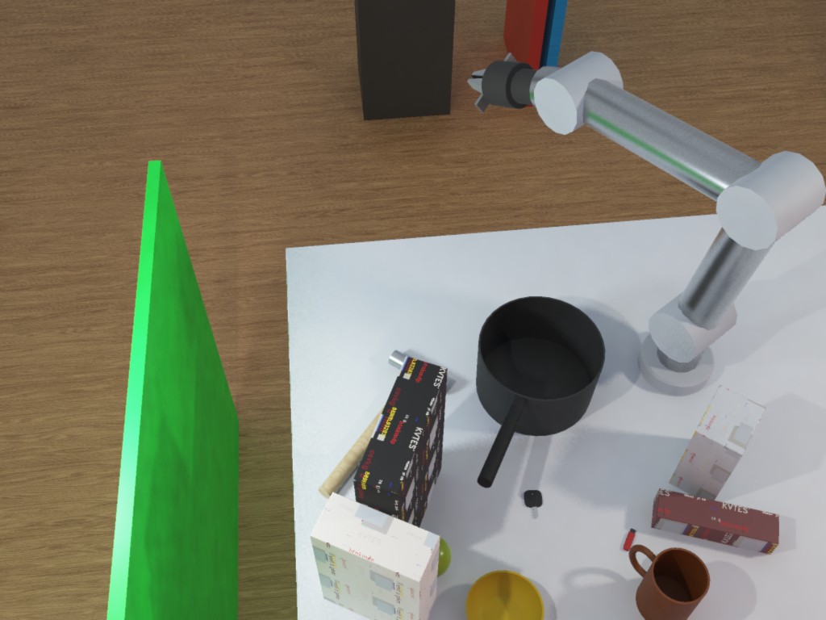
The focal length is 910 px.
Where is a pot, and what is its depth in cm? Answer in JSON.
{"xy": [536, 367], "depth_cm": 155.1}
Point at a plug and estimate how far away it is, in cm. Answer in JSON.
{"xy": [629, 540], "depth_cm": 136.7}
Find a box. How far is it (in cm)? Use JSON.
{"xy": [375, 562], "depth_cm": 111.3}
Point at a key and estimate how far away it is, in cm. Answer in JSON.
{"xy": [533, 500], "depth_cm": 140.7}
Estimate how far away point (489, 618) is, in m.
1.299
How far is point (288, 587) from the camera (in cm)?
197.5
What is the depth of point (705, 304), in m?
1.355
